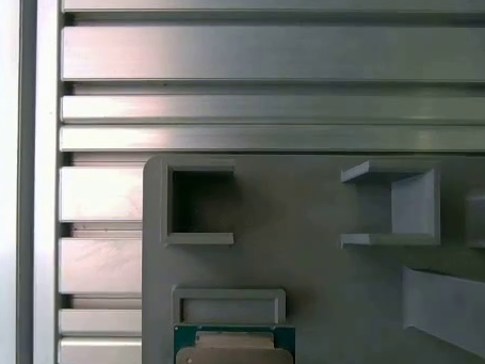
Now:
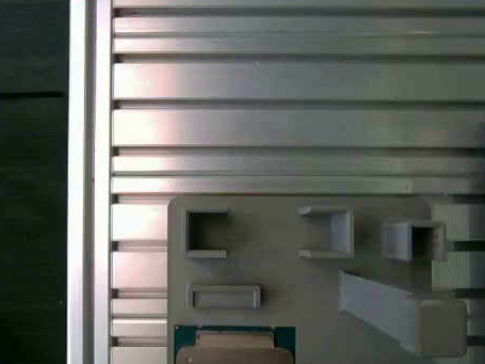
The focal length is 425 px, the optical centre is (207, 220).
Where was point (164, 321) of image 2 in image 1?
[137, 343]
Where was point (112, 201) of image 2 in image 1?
[61, 162]
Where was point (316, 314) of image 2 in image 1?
[368, 333]
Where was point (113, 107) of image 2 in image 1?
[63, 23]
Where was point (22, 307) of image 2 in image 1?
hidden
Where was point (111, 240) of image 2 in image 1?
[59, 221]
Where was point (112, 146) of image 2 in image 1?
[61, 81]
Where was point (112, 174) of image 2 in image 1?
[61, 122]
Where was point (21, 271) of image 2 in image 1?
hidden
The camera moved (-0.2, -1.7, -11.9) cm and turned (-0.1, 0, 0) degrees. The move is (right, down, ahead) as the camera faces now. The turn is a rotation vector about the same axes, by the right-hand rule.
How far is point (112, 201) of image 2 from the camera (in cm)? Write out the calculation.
In image 1: (61, 162)
Lens distortion: small
With the camera's turn undone = (61, 162) rotated by (0.1, 0, 0) degrees = (61, 161)
Shift in x = 61 - 112 = -51 px
Pixels from centre = 61 - 207 = -146 px
Depth = (focal length × move right - pixels from centre × move ahead) / shift = (425 × (-0.2) - (-146) × (-11.9)) / (-51) = (-85 - 1737.4) / (-51) = -1822.4 / (-51) = 35.7 cm
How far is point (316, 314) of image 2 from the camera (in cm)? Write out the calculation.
In image 1: (368, 333)
Lens distortion: small
With the camera's turn undone = (368, 333) rotated by (0.1, 0, 0) degrees = (368, 332)
Shift in x = 368 - 316 = 52 px
Pixels from centre = 368 - 207 = 161 px
Depth = (focal length × move right - pixels from centre × move ahead) / shift = (425 × (-0.2) - 161 × (-11.9)) / 52 = (-85 - (-1915.9)) / 52 = 1830.9 / 52 = 35.2 cm
